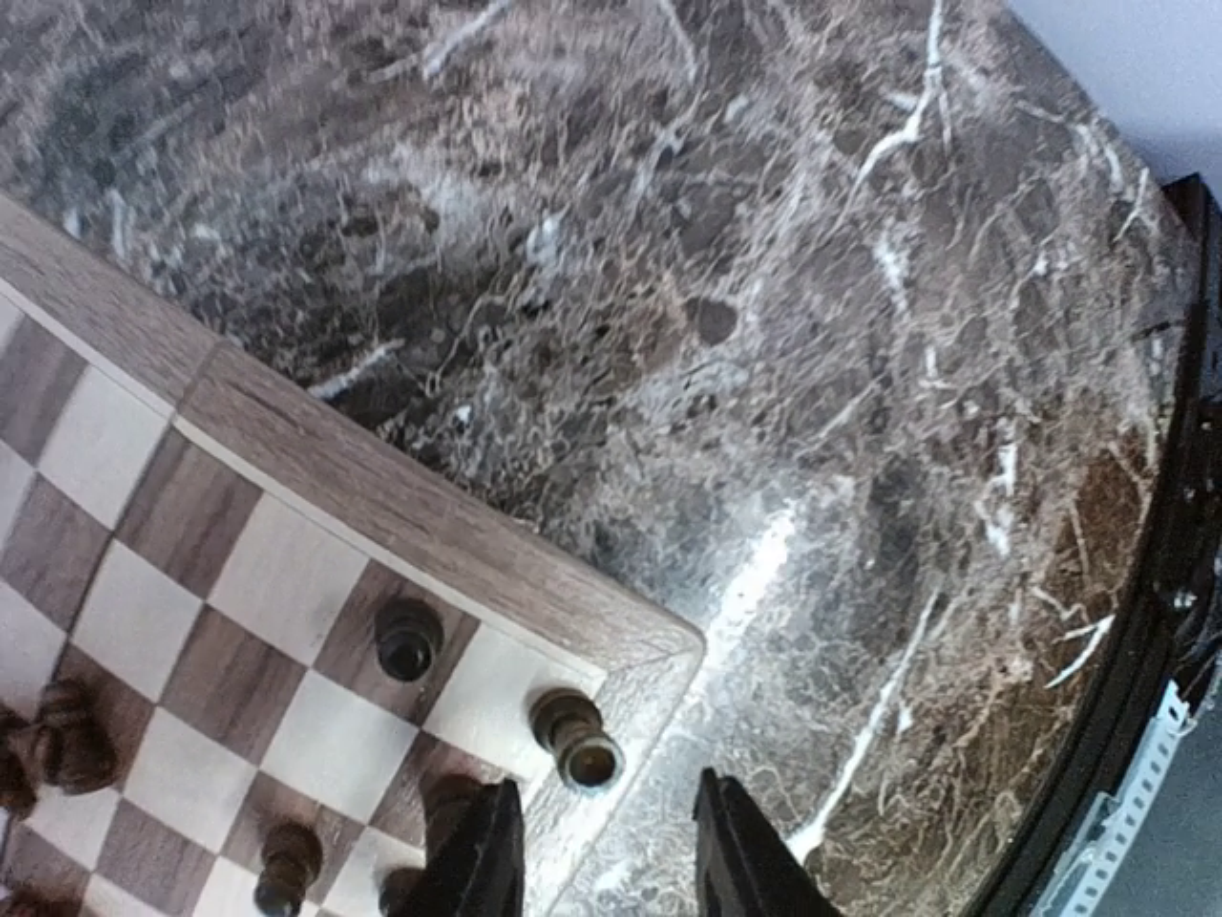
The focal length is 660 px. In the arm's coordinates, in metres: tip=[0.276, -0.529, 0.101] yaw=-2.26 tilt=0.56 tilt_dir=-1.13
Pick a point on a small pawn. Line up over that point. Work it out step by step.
Small pawn: at (291, 849)
Going straight down, the gripper lands at: (570, 747)
Gap right in the image ≈ -0.064 m
Gap up in the image ≈ -0.034 m
Image right, in the arm's axes = (cos(yaw), sin(yaw)) = (cos(-2.26), sin(-2.26)) = (-0.636, -0.772)
Image up, in the arm's axes = (-sin(yaw), cos(yaw)) = (0.772, -0.636)
Move = gap right · image right + gap up · image up = -0.064 · (-0.636, -0.772) + (-0.034) · (0.772, -0.636) = (0.014, 0.071) m
Goal = tip + move = (0.276, -0.529) + (0.014, 0.071) = (0.290, -0.458) m
Length of the move = √(0.014² + 0.071²) = 0.072 m
Already lined up (within 0.02 m)? 0.072 ≥ 0.02, so no
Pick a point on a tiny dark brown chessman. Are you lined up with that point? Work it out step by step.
Tiny dark brown chessman: at (73, 753)
Going straight down, the gripper lands at: (570, 747)
Gap right in the image ≈ -0.118 m
Gap up in the image ≈ -0.011 m
Image right, in the arm's axes = (cos(yaw), sin(yaw)) = (cos(-2.26), sin(-2.26)) = (-0.636, -0.772)
Image up, in the arm's axes = (-sin(yaw), cos(yaw)) = (0.772, -0.636)
Move = gap right · image right + gap up · image up = -0.118 · (-0.636, -0.772) + (-0.011) · (0.772, -0.636) = (0.067, 0.098) m
Goal = tip + move = (0.276, -0.529) + (0.067, 0.098) = (0.343, -0.431) m
Length of the move = √(0.067² + 0.098²) = 0.119 m
Lined up (within 0.02 m)? 0.119 ≥ 0.02, so no
